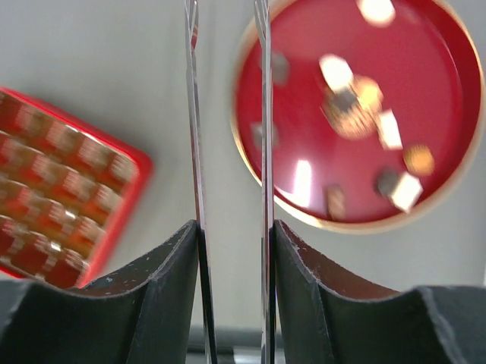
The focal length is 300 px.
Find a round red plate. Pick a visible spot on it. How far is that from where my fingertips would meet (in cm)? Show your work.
Where the fingertips would meet: at (235, 224), depth ≈ 14.9 cm
Round red plate: at (421, 58), depth ≈ 37.0 cm
Forward = object depth − fingertip depth = 37.0 − 14.9 = 22.1 cm
Right of the fingertips ≈ 22.8 cm
Down from the fingertips ≈ -17.9 cm
Distance = √(forward² + right² + down²) = √(22.1² + 22.8² + (-17.9)²) = 36.5 cm
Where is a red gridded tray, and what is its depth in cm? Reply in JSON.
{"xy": [64, 242], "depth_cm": 36.6}
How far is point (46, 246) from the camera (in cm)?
36.6
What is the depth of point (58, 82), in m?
0.364
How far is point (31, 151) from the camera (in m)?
0.351
